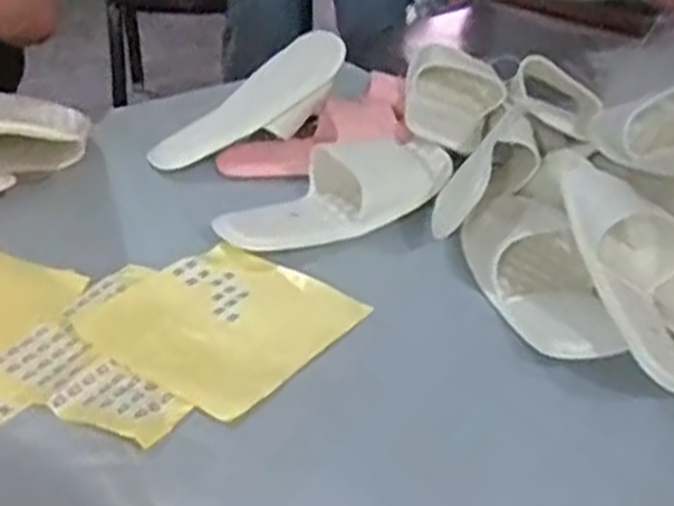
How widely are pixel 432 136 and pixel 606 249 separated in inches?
10.81

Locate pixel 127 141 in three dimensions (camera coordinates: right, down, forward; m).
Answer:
(-0.227, -0.121, 0.962)

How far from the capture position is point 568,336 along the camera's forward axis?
2.049 feet

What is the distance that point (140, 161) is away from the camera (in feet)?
3.04

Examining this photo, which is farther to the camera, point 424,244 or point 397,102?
point 397,102

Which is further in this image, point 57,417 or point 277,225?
point 277,225

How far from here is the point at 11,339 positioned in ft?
2.14

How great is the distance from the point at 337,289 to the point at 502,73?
1.601 ft

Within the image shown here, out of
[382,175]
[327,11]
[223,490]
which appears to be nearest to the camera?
[223,490]

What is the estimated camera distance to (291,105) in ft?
3.10

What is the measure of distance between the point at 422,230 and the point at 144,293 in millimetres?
258

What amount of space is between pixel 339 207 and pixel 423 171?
85 mm

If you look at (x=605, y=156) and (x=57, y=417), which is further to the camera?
(x=605, y=156)

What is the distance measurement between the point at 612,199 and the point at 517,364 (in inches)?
6.45

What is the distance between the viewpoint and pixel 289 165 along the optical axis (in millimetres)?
950

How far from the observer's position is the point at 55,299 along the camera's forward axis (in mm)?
695

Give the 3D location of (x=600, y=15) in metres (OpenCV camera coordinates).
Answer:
(0.414, -0.373, 1.351)

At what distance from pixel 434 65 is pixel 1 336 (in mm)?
569

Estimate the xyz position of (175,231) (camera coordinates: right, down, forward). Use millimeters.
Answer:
(-149, -20, 820)

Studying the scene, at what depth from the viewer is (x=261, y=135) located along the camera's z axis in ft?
3.13

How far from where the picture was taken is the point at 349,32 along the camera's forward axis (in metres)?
2.50

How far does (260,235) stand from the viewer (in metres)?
0.80

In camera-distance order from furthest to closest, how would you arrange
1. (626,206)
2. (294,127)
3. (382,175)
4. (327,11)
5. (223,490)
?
(327,11)
(294,127)
(382,175)
(626,206)
(223,490)
